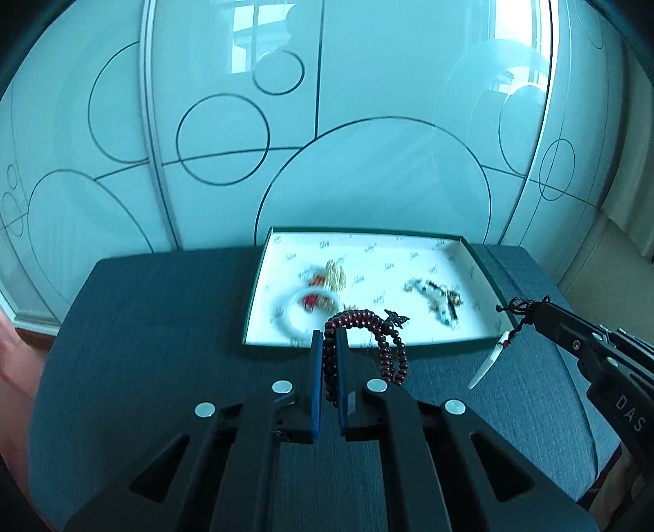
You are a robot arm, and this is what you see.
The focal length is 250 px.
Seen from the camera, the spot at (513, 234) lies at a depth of 50.0 cm.
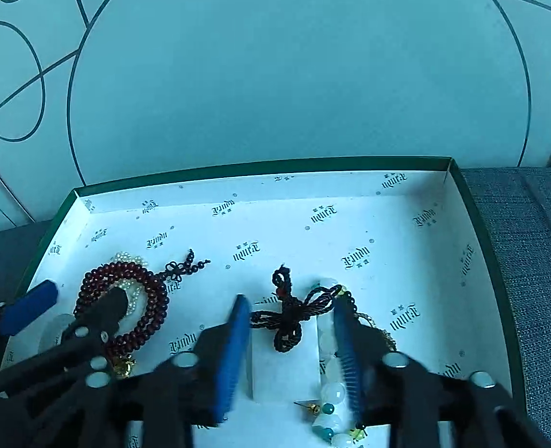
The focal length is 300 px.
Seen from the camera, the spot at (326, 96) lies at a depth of 21.6 cm.
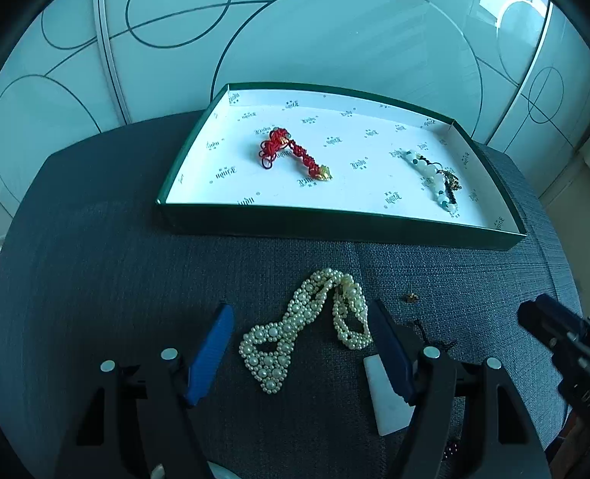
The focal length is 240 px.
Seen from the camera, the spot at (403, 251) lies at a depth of 16.6 cm.
